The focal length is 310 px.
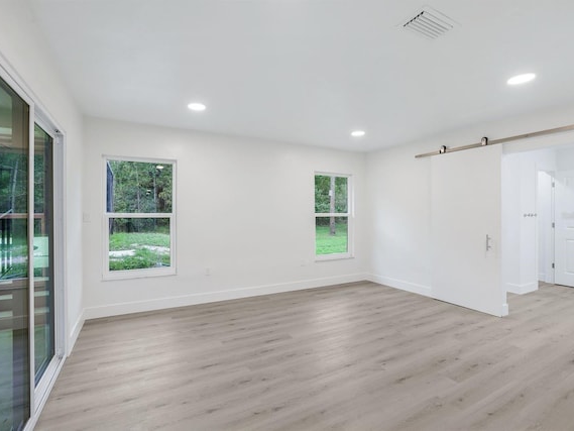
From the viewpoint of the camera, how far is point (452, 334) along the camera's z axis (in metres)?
3.45

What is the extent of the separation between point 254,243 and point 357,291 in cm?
195

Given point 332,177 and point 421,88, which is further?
point 332,177

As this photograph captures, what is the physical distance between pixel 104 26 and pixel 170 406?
2.58 metres

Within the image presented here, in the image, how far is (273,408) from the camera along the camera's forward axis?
211cm

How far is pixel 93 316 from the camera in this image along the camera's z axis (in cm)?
381

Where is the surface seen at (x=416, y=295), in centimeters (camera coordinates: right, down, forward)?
(208, 129, 508)

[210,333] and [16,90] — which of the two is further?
[210,333]

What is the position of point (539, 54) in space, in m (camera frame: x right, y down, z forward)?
(1.92, -1.23, 2.43)

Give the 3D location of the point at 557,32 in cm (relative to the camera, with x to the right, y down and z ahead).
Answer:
(182, -123, 215)

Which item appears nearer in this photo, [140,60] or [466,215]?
[140,60]

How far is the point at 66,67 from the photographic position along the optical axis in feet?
8.23

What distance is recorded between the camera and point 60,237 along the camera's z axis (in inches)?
104

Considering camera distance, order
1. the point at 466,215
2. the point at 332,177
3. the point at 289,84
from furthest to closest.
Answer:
the point at 332,177 → the point at 466,215 → the point at 289,84

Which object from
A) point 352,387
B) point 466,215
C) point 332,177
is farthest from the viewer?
point 332,177

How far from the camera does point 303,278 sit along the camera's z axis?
544 centimetres

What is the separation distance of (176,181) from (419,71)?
3.25 meters

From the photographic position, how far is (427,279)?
506cm

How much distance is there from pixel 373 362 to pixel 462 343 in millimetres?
1100

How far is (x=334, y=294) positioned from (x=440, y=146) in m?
2.83

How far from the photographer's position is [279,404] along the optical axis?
215 centimetres

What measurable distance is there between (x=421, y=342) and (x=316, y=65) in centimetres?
286

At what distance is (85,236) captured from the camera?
3780mm
